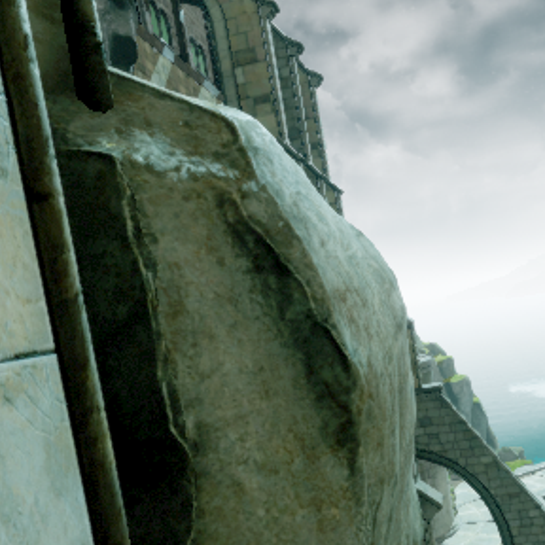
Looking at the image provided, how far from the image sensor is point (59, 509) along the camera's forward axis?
3.55 feet

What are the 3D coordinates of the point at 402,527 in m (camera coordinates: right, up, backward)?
(0.58, -1.14, -2.52)

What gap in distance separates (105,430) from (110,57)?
22.4 meters

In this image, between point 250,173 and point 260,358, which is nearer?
point 260,358

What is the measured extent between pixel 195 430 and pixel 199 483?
0.14 m

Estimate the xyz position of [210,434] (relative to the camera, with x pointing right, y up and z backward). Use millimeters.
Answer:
(-162, -450, -1649)

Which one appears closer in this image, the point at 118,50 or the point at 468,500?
the point at 118,50

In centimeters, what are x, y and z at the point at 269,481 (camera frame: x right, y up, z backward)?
(0, -61, -171)

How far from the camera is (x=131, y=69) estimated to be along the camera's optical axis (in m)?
24.3

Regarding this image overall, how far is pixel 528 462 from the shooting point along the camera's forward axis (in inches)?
1313

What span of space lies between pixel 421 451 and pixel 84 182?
2028cm

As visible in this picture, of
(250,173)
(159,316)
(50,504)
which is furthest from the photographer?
(250,173)

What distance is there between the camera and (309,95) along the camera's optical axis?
35.0m

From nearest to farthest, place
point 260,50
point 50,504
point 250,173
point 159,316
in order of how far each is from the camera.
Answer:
point 50,504 → point 159,316 → point 250,173 → point 260,50

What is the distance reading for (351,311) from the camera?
2088 millimetres

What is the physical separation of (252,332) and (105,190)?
57 centimetres

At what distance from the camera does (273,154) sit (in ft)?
7.53

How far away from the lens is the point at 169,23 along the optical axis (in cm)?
3171

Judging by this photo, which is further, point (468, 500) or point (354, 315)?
point (468, 500)

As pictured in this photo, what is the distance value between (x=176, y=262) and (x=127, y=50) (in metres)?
21.9

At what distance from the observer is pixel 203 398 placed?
1666mm

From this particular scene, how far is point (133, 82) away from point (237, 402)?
113 cm

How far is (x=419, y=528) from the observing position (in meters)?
2.77
